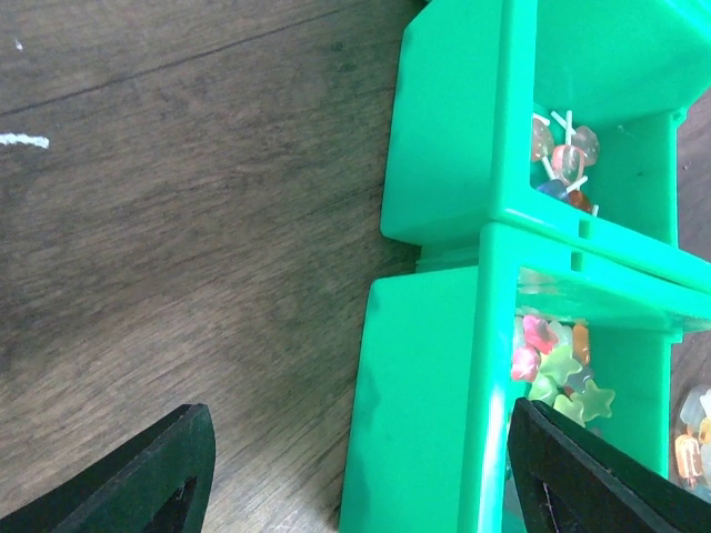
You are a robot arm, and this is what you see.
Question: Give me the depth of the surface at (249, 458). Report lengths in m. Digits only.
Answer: 0.155

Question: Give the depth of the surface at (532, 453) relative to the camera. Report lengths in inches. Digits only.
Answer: 3.2

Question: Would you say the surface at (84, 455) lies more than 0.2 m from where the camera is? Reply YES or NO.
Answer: NO

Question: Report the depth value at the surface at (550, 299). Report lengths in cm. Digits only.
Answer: 16.8

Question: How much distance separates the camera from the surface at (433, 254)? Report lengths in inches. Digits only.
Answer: 7.0

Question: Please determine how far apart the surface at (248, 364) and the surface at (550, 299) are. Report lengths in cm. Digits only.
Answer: 11.7

